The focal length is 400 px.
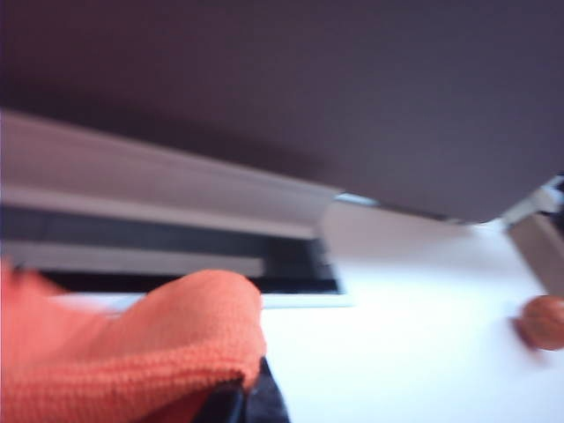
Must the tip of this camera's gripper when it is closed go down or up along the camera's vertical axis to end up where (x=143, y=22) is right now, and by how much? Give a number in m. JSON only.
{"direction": "up", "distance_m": 0.167}

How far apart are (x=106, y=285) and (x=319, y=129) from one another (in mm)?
246

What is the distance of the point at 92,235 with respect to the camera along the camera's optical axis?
0.315 metres

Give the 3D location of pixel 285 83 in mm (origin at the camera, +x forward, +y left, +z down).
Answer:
(350, 4, -113)

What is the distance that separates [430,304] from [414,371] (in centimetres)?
11.9

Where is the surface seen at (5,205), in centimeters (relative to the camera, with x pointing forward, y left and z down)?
(29.0, 20.5, -0.5)

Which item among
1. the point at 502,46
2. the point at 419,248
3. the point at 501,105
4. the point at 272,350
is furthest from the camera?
the point at 419,248

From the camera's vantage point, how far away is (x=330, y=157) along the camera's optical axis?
0.456m

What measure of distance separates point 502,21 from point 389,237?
0.976 ft

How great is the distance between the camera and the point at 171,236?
14.07 inches

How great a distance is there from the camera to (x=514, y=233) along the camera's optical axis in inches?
32.23

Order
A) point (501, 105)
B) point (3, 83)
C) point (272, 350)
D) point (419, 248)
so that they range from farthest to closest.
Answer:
point (419, 248), point (501, 105), point (272, 350), point (3, 83)

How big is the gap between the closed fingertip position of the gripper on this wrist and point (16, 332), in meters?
0.197

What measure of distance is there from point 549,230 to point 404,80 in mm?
582

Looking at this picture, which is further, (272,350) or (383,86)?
(383,86)

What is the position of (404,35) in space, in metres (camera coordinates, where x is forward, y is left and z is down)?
(0.342, -0.098, -0.150)

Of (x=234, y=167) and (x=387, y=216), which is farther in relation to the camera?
(x=387, y=216)

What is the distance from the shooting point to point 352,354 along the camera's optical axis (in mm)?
386

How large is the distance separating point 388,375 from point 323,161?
0.772 ft

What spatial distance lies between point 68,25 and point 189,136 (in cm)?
13.0

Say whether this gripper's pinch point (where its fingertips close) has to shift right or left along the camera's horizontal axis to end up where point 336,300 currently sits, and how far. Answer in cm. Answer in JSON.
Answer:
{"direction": "right", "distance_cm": 5.9}

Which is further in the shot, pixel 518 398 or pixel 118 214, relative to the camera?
pixel 518 398

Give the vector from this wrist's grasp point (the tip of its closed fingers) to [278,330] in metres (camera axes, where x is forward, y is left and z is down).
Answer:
(0.260, 0.001, 0.067)

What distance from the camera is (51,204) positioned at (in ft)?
1.022

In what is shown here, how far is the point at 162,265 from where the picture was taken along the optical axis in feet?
1.090

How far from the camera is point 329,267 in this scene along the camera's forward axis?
1.476 ft

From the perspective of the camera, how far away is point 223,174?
0.369 meters
